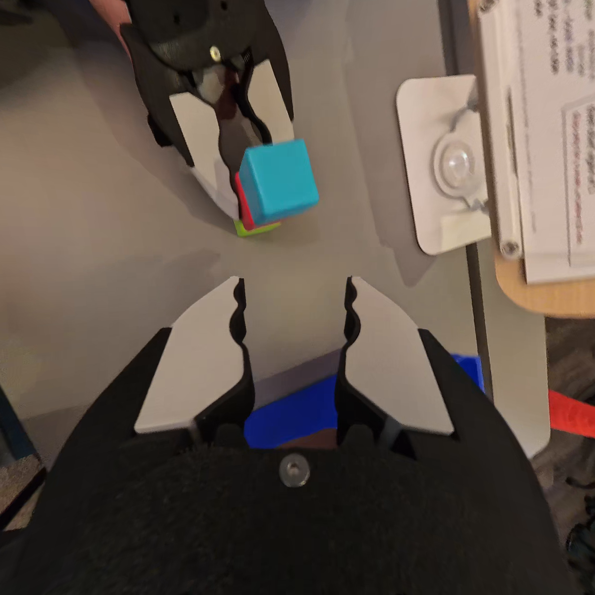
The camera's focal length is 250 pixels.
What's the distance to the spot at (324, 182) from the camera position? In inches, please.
11.9 inches

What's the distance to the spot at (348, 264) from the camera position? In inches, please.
12.8 inches

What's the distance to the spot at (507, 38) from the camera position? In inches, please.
7.7 inches

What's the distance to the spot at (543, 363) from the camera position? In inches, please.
19.4 inches

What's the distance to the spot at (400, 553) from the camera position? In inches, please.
1.6 inches

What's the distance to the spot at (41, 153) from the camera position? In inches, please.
8.5 inches

